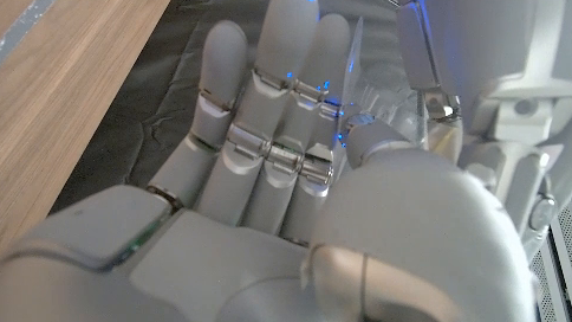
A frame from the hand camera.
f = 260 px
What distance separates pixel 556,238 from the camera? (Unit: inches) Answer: ~41.9 inches
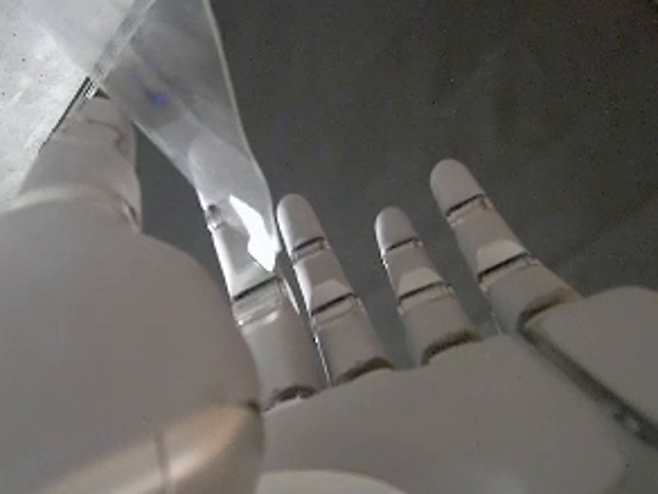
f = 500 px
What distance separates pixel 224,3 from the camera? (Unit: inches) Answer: ~28.4 inches
